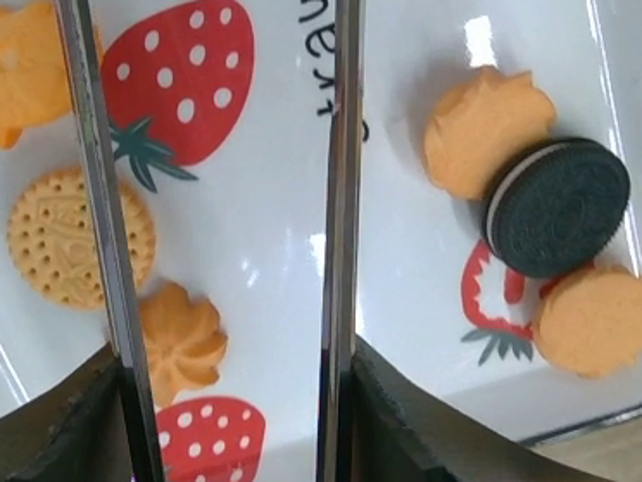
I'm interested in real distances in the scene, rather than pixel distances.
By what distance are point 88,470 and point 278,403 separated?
0.157m

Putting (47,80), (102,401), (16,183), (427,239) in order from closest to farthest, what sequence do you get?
(102,401)
(47,80)
(16,183)
(427,239)

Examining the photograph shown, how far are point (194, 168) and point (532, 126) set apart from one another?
106mm

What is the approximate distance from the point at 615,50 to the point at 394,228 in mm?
86

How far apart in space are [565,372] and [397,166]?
97mm

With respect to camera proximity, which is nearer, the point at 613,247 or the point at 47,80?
the point at 47,80

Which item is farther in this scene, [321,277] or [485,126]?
[321,277]

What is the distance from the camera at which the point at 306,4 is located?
0.210m

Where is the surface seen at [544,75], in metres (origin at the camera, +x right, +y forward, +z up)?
(0.069, 0.222, 0.052)

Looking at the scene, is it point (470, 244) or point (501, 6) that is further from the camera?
point (470, 244)

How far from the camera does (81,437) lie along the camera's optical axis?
0.303 ft

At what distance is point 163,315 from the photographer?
8.94 inches

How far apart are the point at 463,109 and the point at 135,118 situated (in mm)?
101

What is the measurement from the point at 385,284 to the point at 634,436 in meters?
0.121

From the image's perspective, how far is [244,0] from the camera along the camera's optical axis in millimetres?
208

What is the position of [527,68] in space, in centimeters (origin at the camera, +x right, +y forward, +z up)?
(6.4, 22.1, 5.4)

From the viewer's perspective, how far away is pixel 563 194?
213 millimetres

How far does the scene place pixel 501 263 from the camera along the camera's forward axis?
240 millimetres

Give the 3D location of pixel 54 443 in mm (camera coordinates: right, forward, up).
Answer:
(-35, 83, -26)

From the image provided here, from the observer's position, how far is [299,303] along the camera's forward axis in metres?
0.239

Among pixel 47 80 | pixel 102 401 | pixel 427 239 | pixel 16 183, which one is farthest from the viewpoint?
pixel 427 239

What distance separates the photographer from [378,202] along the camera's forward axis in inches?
9.07

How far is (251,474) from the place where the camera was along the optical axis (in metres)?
0.254
